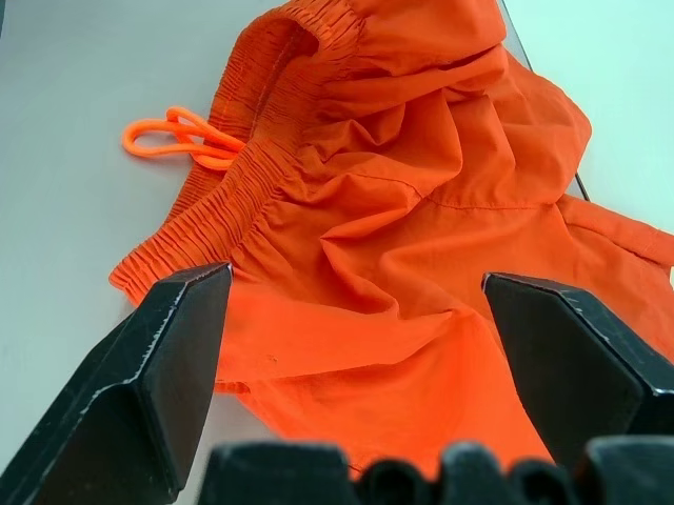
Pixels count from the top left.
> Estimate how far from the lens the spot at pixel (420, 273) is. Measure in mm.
That's 189 millimeters.
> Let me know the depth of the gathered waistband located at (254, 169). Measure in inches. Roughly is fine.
The gathered waistband located at (254, 169) sits about 8 inches away.
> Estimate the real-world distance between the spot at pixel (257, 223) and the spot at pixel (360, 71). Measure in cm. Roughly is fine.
Looks like 9 centimeters.
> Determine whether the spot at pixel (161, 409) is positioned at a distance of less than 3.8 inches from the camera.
Yes
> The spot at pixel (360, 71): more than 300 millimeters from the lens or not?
No
